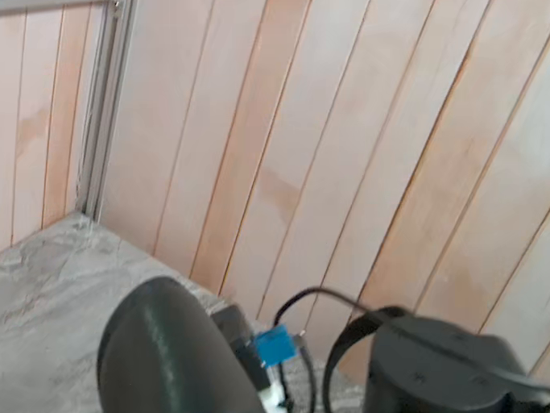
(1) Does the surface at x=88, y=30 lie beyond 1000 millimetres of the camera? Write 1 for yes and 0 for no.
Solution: 0
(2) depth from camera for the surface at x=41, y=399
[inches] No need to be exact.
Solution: about 22 inches
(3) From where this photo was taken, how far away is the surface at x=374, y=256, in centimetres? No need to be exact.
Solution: about 77 centimetres
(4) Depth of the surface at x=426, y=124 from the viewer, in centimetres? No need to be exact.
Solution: about 69 centimetres
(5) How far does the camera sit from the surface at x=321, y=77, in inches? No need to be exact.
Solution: about 28 inches
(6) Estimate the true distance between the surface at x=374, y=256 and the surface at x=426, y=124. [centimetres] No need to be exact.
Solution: about 18 centimetres
